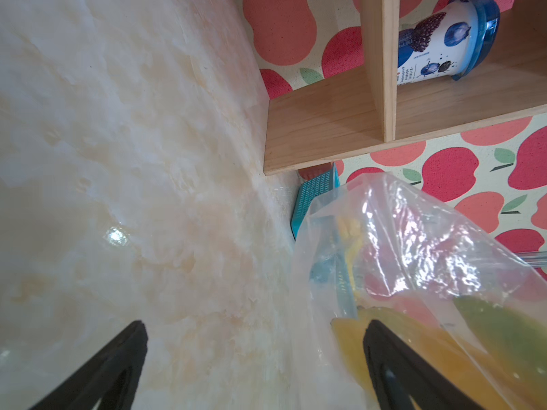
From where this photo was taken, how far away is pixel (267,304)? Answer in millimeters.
About 361mm
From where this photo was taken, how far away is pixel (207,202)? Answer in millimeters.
About 251mm
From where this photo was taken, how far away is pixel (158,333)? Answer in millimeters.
About 170mm
